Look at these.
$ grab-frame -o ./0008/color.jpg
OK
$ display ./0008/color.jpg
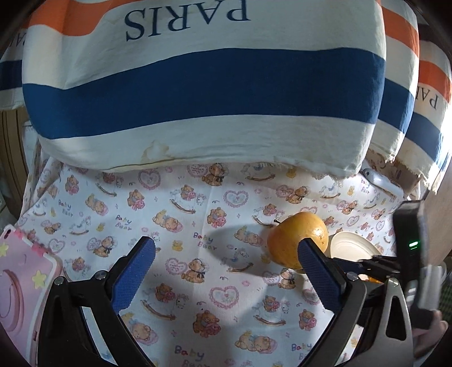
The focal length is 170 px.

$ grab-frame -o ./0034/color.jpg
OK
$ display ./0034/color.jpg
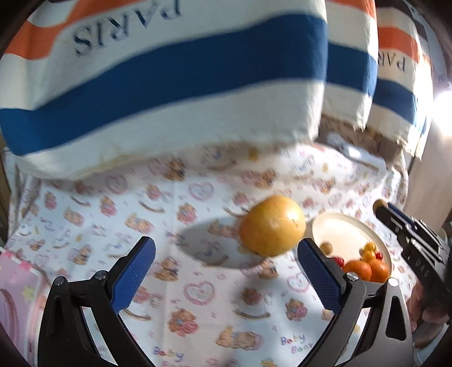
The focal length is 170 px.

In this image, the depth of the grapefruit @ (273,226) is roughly 19.1 cm.
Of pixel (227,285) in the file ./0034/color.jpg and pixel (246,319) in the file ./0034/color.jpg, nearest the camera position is pixel (246,319) in the file ./0034/color.jpg.
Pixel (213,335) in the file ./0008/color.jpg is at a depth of 13.6 cm.
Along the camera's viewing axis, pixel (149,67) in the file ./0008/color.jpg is 12.3 cm out.
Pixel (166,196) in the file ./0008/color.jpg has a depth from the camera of 25.2 cm.
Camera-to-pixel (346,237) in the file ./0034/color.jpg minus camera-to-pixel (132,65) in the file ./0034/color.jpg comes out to 15.8 cm.
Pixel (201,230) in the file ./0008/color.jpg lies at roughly 26.3 cm from the camera.
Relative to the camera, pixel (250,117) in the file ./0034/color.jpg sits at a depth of 12.7 cm.
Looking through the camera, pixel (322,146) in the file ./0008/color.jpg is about 12.2 cm away.
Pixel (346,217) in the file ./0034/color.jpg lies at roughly 30.8 cm from the camera.
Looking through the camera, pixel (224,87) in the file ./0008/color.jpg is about 13.2 cm away.
